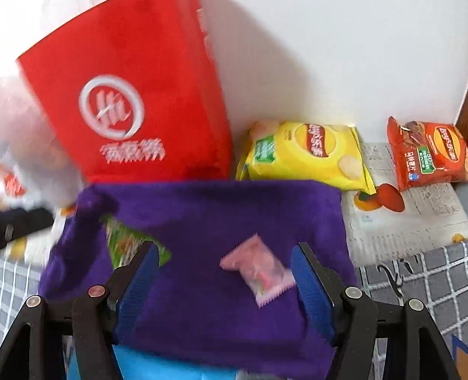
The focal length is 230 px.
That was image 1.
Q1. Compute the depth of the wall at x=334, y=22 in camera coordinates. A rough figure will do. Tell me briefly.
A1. The depth of the wall at x=334, y=22 is 222 mm.

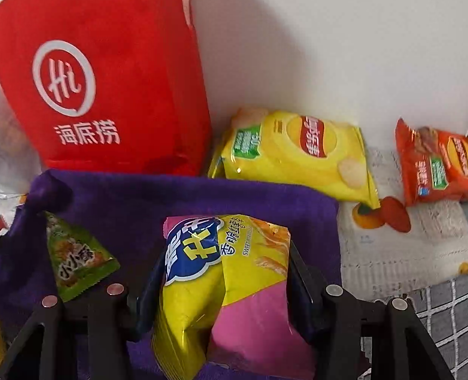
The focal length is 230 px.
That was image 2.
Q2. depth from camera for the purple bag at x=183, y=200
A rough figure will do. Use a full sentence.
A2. The camera sees the purple bag at x=183, y=200 at a depth of 234 mm.

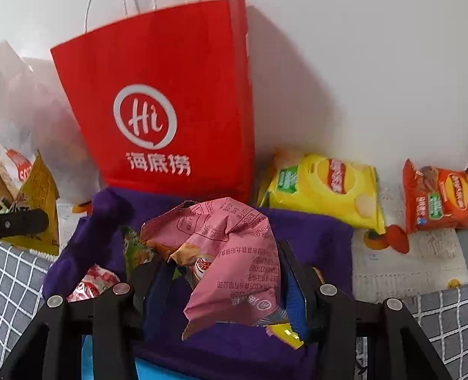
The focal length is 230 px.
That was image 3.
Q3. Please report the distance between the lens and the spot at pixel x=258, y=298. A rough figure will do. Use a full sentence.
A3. From the lens, the spot at pixel x=258, y=298 is about 89 mm away.

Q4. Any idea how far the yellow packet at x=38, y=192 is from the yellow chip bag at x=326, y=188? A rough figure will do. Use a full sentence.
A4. The distance of the yellow packet at x=38, y=192 from the yellow chip bag at x=326, y=188 is about 331 mm.

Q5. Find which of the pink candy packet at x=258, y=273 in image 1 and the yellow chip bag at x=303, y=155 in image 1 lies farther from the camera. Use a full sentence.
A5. Of the pink candy packet at x=258, y=273 in image 1 and the yellow chip bag at x=303, y=155 in image 1, the more remote from the camera is the yellow chip bag.

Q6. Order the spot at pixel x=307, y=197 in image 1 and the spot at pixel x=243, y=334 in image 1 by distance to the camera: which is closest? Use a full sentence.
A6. For the spot at pixel x=307, y=197 in image 1 versus the spot at pixel x=243, y=334 in image 1, closer to the camera is the spot at pixel x=243, y=334 in image 1.

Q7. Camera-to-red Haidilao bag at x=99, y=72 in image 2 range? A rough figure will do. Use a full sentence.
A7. Measured from the camera, the red Haidilao bag at x=99, y=72 in image 2 is 150 mm away.

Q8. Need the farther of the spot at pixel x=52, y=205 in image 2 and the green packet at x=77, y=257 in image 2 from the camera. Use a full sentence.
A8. Looking at the spot at pixel x=52, y=205 in image 2 and the green packet at x=77, y=257 in image 2, the one further back is the spot at pixel x=52, y=205 in image 2.

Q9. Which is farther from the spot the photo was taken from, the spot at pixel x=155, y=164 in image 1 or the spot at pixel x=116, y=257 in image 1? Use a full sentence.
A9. When the spot at pixel x=155, y=164 in image 1 and the spot at pixel x=116, y=257 in image 1 are compared by camera distance, the farther is the spot at pixel x=155, y=164 in image 1.

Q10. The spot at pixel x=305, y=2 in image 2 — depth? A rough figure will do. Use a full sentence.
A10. The camera is separated from the spot at pixel x=305, y=2 in image 2 by 176 mm.

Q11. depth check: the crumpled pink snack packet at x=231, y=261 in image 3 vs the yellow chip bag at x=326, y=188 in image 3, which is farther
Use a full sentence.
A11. Out of the crumpled pink snack packet at x=231, y=261 in image 3 and the yellow chip bag at x=326, y=188 in image 3, the one further from the camera is the yellow chip bag.

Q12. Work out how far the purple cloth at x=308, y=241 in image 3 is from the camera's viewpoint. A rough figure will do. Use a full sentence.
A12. The image puts the purple cloth at x=308, y=241 in image 3 at a depth of 272 mm.

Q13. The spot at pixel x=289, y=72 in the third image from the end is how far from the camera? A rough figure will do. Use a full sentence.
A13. Relative to the camera, the spot at pixel x=289, y=72 in the third image from the end sits at a depth of 287 mm.

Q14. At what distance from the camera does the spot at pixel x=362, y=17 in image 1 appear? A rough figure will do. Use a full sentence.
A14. The camera sees the spot at pixel x=362, y=17 in image 1 at a depth of 208 mm.

